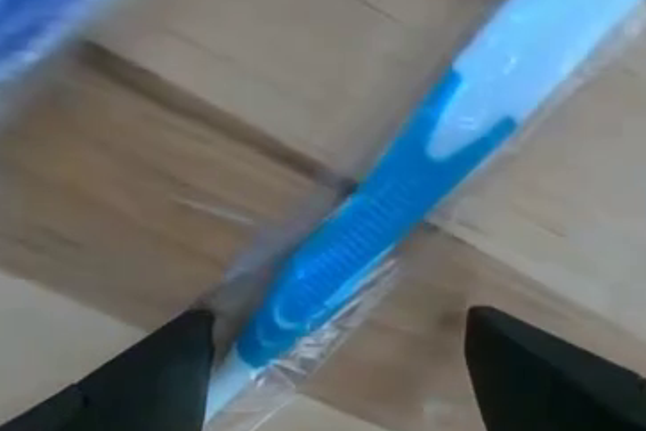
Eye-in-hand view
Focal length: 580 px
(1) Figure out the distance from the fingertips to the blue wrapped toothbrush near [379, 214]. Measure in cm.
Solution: 2.7 centimetres from the fingertips.
